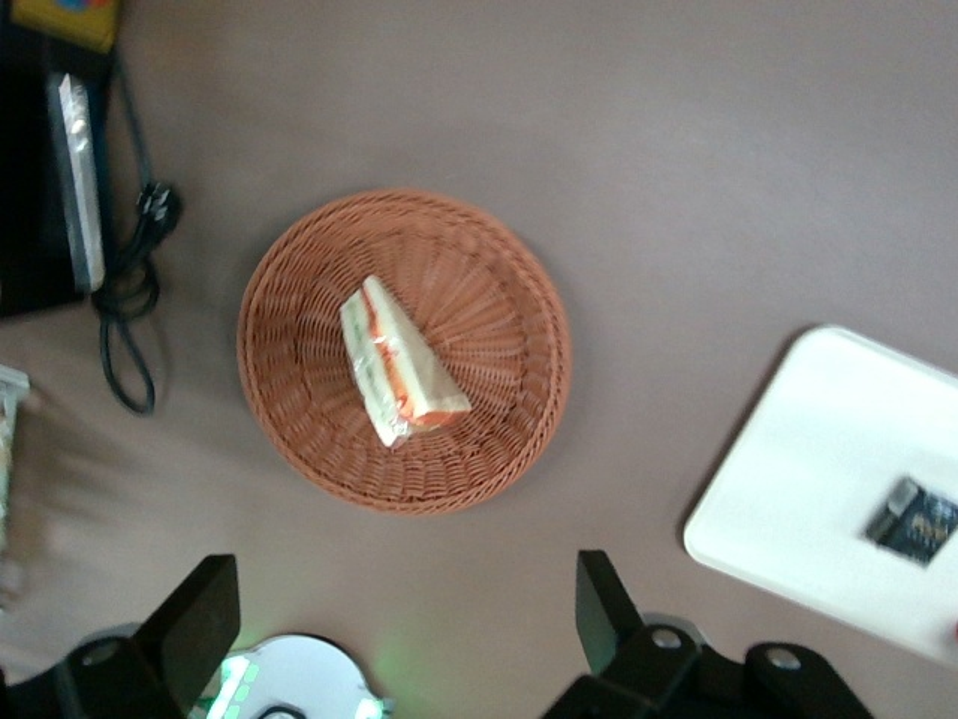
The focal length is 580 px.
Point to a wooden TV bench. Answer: not found
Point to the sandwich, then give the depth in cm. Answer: x=398, y=366, 46 centimetres
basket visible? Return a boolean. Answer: true
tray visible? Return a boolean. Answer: true
